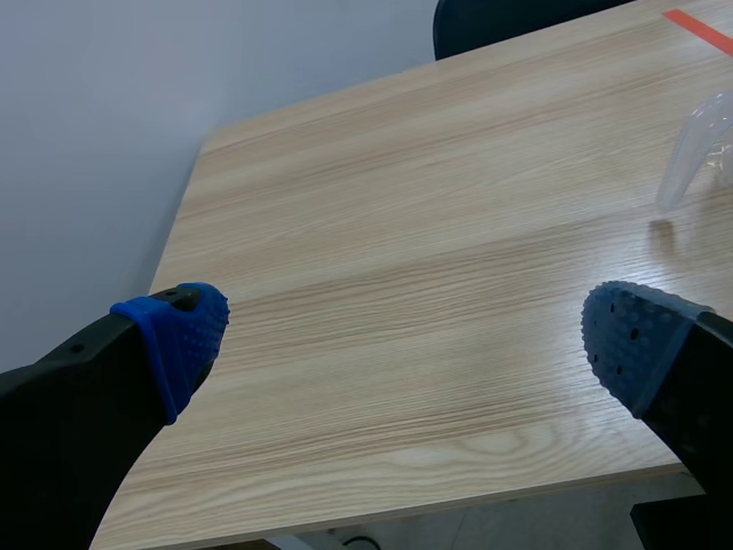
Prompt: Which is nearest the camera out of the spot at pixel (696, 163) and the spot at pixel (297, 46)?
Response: the spot at pixel (696, 163)

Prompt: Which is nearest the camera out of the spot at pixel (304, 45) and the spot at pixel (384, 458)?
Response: the spot at pixel (384, 458)

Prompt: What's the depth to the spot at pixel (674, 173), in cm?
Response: 33.5 cm

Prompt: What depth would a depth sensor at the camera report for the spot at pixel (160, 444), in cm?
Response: 34.6 cm

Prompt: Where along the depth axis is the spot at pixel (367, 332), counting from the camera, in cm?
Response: 36.4 cm

